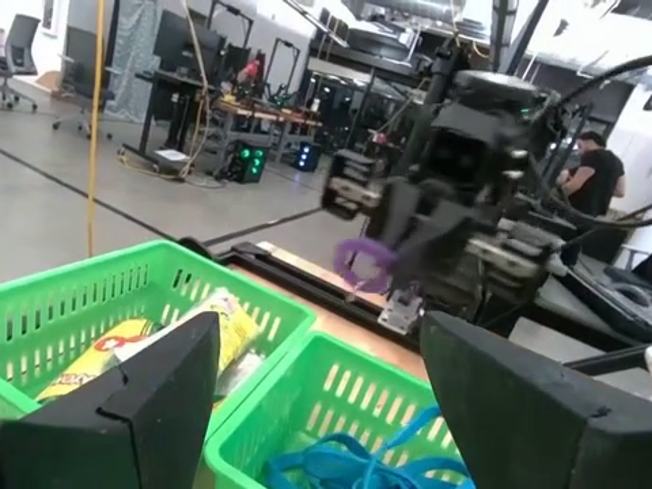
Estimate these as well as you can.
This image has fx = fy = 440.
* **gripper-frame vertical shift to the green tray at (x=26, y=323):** 43 mm down
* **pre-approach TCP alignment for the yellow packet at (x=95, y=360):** 97 mm left, 63 mm down
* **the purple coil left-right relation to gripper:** right
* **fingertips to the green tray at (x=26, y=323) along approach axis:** 75 mm
